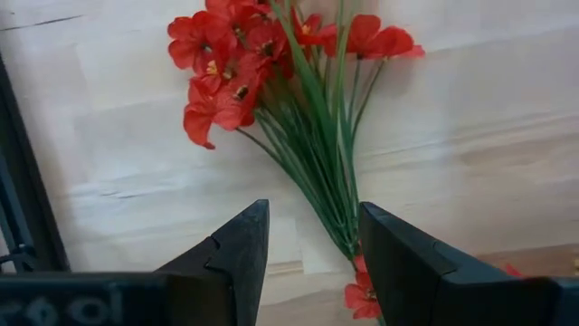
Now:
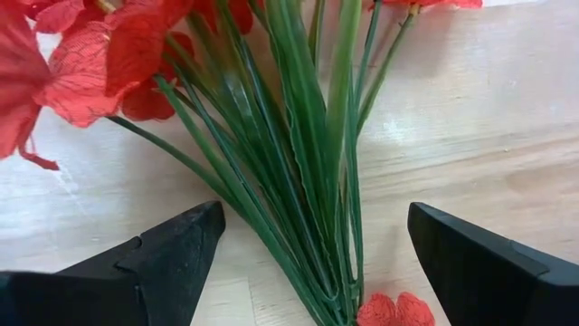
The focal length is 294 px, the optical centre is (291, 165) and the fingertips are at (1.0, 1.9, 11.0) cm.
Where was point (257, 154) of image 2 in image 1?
[299, 144]
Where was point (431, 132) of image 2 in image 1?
[405, 129]
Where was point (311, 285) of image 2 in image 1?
[330, 218]
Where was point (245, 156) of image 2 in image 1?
[293, 145]
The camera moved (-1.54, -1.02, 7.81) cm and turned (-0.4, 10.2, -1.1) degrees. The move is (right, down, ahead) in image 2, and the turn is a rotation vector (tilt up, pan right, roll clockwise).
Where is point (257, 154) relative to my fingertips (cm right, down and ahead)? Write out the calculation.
In image 1: (299, 144)
Lens distortion: small
With the camera's turn undone = (299, 144) rotated by (0.4, -10.2, 1.1) degrees = (247, 141)
Parallax in y = 141 − 154 = -13 px
Pixels from centre = 141 − 165 = -24 px
Depth = (focal length × move down − pixels from centre × move ahead) / parallax = (294 × (-1.02) − (-24) × 7.81) / (-13) = (-299.88 − (-187.44)) / (-13) = -112.44 / (-13) = 8.6 cm
Right of the camera = (x − centre x) × depth / focal length = (257 − 291) × 8.6 / 294 = -1.0 cm
Down from the camera = (y − centre y) × depth / focal length = (154 − 165) × 8.6 / 294 = -0.3 cm
Offset = (right, down, depth) − fingertips = (-1.0, -0.3, 8.6) − (1.0, 1.9, 11.0) = (-2.0, -2.2, -2.4) cm
Between the fingers? no
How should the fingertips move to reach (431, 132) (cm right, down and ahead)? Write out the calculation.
In image 1: (405, 129)
Lens distortion: small
With the camera's turn undone = (405, 129) rotated by (0.4, -10.2, 1.1) degrees = (349, 130)
Parallax in x = 349 − 431 = -82 px
Pixels from centre = 349 − 291 = 58 px
Depth = (focal length × move right − pixels from centre × move ahead) / parallax = (294 × (-1.54) − 58 × 7.81) / (-82) = (-452.76 − 452.98) / (-82) = -905.74 / (-82) = 11.0 cm
Right of the camera = (x − centre x) × depth / focal length = (431 − 291) × 11.0 / 294 = 5.2 cm
Down from the camera = (y − centre y) × depth / focal length = (132 − 165) × 11.0 / 294 = -1.2 cm
Offset = (right, down, depth) − fingertips = (5.2, -1.2, 11.0) − (1.0, 1.9, 11.0) = (4.2, -3.1, 0.0) cm
Between the fingers? no
